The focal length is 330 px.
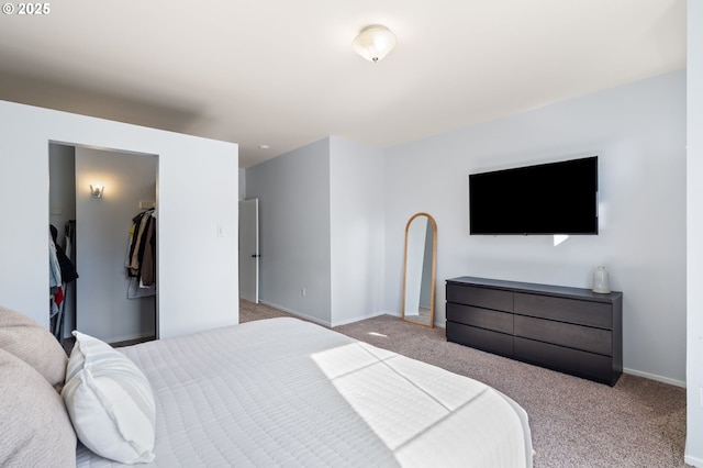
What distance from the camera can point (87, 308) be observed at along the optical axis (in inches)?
136

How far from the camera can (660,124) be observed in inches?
105

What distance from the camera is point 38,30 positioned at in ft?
6.57

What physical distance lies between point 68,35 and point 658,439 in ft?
14.0

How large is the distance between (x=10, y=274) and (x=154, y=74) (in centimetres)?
170

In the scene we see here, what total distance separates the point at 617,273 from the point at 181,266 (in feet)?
12.5

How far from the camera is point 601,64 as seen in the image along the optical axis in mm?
2480

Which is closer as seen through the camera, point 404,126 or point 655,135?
point 655,135

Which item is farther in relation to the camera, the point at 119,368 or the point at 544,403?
the point at 544,403

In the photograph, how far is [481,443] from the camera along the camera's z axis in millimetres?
1046

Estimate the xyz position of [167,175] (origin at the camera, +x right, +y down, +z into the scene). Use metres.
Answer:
(-1.58, -0.50, 2.86)

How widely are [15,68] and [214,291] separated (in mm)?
2217

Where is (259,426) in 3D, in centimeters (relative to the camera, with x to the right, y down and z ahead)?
(-30, 63, 109)

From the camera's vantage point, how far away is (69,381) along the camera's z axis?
105 centimetres

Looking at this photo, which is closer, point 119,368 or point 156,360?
point 119,368

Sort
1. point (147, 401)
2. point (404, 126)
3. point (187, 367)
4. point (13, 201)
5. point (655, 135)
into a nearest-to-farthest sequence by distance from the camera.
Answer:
point (147, 401) < point (187, 367) < point (13, 201) < point (655, 135) < point (404, 126)

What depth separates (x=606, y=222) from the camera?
2930 millimetres

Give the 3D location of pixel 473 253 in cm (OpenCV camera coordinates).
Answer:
(143, 22, 388)

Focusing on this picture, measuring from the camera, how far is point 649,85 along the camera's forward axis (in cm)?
271

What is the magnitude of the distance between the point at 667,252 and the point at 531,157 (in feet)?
4.50

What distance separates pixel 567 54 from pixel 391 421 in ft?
8.66

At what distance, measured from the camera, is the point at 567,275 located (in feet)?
10.4

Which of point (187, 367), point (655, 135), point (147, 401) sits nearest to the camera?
point (147, 401)
